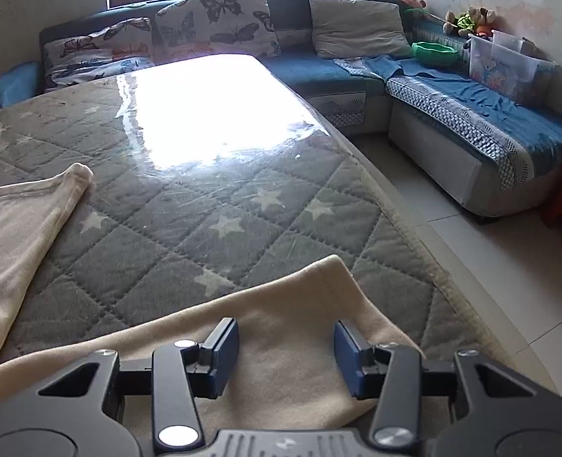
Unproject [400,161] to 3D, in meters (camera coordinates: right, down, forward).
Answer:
(0.568, -0.324, 1.671)

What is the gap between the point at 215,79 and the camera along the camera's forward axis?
0.495 meters

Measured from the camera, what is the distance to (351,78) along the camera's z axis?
1570 millimetres

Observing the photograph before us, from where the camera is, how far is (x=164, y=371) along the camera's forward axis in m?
0.077

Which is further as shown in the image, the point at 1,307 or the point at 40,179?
the point at 40,179

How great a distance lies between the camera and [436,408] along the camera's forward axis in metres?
0.131

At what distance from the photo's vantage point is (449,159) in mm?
1353

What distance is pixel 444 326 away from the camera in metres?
0.180

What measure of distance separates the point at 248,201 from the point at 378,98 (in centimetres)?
157.9

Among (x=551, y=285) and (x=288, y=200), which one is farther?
(x=551, y=285)

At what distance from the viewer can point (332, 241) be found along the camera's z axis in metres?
0.232

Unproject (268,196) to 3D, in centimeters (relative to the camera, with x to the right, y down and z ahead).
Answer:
(-0.9, -2.4, 26.9)

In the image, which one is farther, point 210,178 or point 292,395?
point 210,178

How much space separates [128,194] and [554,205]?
162.6cm

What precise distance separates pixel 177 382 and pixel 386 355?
59 millimetres

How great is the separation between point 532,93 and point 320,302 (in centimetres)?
182.5

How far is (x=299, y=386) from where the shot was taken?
0.138 metres

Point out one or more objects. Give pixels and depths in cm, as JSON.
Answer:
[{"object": "blue sofa", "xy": [458, 96], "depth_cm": 139.7}]
